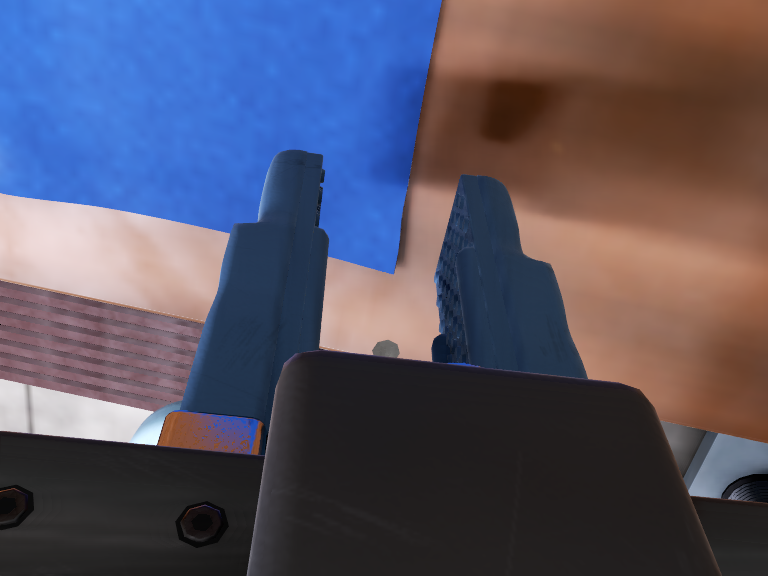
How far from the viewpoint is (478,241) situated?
0.428ft

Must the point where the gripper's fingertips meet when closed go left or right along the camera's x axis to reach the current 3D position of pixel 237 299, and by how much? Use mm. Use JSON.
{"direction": "left", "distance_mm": 22}

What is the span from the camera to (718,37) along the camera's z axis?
0.165 m

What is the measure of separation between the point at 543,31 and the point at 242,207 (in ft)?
0.299

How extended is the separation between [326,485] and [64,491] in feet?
0.112

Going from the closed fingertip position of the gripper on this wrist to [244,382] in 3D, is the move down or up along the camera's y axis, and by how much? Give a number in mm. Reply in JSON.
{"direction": "down", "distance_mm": 28}

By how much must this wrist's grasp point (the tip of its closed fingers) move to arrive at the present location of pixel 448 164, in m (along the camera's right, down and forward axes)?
(0.017, -0.017, 0.029)

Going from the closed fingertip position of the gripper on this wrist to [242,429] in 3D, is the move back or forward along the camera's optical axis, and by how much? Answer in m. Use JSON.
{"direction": "back", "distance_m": 0.071}

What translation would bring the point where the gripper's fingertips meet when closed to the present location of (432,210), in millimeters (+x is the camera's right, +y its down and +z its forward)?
(14, -5, 35)

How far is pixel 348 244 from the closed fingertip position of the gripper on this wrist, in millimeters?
42

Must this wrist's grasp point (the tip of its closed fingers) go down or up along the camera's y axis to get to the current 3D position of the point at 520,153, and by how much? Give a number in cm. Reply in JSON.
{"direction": "up", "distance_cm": 1.9}

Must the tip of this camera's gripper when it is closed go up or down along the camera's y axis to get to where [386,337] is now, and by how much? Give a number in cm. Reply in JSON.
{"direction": "down", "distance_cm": 3.1}

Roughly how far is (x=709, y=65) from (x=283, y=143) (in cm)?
10.7

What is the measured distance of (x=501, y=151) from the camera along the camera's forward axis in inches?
7.22

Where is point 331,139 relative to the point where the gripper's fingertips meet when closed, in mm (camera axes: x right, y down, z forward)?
(-14, -23, 28)

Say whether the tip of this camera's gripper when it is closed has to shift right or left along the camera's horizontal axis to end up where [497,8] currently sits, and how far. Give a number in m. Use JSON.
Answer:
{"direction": "right", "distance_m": 0.027}

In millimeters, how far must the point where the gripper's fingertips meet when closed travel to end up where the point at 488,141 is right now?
43

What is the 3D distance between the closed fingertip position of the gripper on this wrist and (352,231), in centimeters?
4.0

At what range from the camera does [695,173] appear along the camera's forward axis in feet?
0.592

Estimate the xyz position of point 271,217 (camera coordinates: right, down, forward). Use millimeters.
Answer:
(-20, -13, 126)
